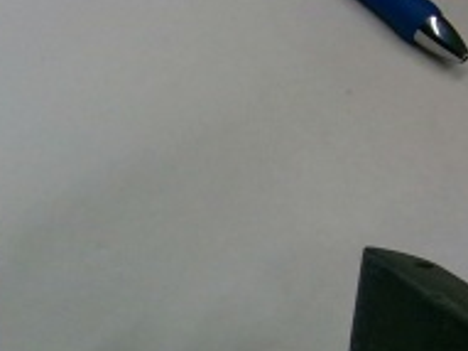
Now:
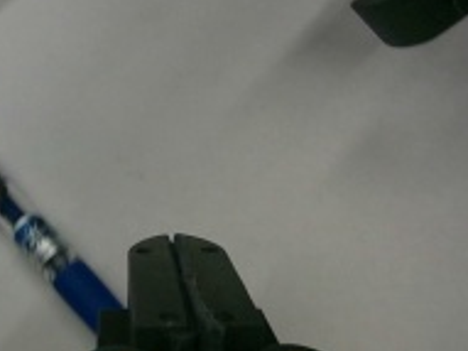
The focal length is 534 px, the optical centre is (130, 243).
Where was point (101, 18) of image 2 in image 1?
out of view
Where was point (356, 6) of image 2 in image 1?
moved
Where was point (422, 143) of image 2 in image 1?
out of view
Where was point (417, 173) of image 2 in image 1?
out of view
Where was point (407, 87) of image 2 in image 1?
out of view
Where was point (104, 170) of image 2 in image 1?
out of view
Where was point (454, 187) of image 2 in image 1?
out of view
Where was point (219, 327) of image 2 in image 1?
on the gripper
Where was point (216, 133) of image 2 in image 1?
out of view
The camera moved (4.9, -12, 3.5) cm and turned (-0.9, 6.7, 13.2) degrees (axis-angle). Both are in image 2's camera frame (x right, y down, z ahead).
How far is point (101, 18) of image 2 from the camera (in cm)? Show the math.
Match in image 1: out of view, so can't triangulate
Depth by eye ≈ 20.8 cm
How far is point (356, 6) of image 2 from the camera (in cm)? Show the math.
Match in image 1: it moved, so can't triangulate
Depth by eye ≈ 13.9 cm
